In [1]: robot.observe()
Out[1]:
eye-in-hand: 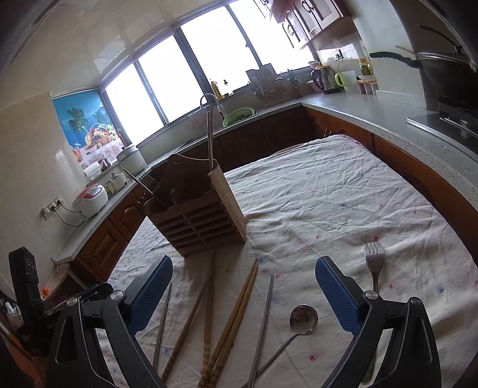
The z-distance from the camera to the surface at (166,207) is 34 cm.
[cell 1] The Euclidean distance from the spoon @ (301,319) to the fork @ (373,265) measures 11 cm.
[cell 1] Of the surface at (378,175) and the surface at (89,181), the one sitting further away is the surface at (89,181).
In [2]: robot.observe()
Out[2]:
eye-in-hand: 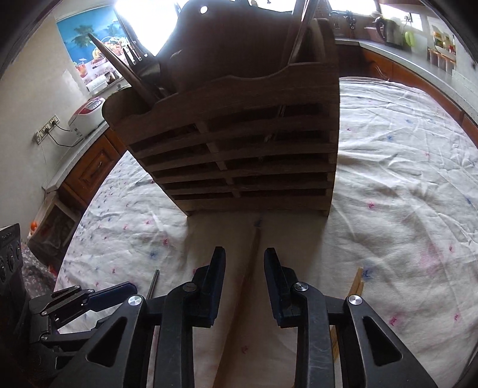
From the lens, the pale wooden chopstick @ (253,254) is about 14 cm away.
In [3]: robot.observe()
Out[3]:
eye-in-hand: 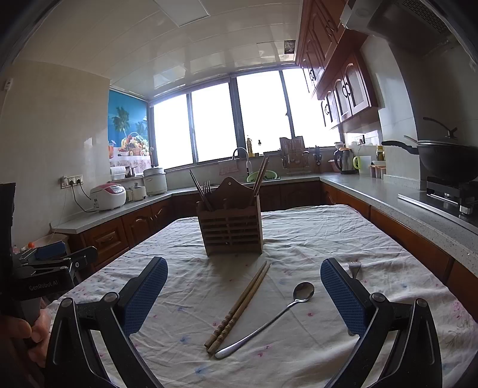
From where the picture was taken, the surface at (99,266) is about 84 cm away.
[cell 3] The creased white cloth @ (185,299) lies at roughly 28 cm from the camera.
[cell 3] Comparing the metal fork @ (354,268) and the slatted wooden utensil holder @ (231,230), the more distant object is the slatted wooden utensil holder.
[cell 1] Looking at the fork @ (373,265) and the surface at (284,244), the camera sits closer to the fork @ (373,265).
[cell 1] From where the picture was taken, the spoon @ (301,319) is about 16 cm away.
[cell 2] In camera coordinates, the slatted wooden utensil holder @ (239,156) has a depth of 11 cm.
